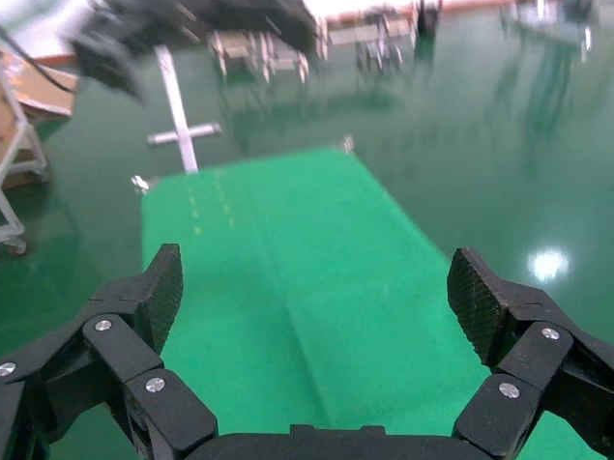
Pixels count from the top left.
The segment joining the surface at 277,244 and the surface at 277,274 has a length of 9.3 cm.
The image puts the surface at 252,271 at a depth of 85.6 cm.
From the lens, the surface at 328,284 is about 80.9 cm away.
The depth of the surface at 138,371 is 8.6 cm.
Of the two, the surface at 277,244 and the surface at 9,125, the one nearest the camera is the surface at 277,244.
